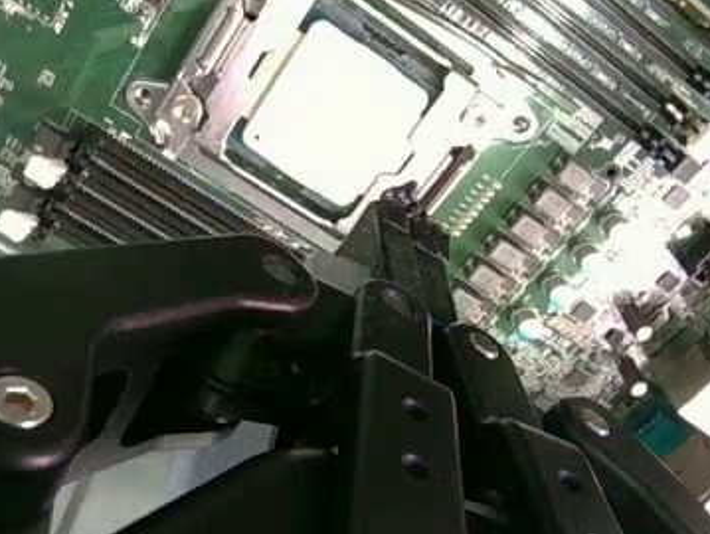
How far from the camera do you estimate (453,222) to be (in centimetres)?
24.4

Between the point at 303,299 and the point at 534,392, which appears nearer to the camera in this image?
the point at 303,299

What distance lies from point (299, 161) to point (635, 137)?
0.097 metres

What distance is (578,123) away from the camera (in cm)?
23.0

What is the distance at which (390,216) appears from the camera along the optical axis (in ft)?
0.535

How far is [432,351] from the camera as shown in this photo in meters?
0.130

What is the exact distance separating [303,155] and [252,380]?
125 mm

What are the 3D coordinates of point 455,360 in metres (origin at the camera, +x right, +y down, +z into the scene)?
(0.016, 0.015, 0.123)

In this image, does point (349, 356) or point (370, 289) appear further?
point (370, 289)

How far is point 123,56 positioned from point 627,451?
0.564 feet

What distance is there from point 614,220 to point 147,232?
0.143m

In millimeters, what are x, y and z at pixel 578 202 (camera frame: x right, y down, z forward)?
(68, -19, 241)

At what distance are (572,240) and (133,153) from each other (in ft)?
0.449

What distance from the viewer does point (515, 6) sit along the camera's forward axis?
0.213 metres

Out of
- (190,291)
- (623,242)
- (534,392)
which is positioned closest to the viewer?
(190,291)

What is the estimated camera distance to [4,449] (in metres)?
0.066

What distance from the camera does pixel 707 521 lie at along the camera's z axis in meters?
0.107

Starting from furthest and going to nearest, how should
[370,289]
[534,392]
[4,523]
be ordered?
[534,392]
[370,289]
[4,523]

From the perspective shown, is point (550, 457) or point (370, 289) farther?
point (370, 289)

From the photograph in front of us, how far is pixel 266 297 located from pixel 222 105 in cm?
12.6

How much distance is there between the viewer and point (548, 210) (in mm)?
235

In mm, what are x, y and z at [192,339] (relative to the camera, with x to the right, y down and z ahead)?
(-22, 10, 104)

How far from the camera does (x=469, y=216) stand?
9.53 inches
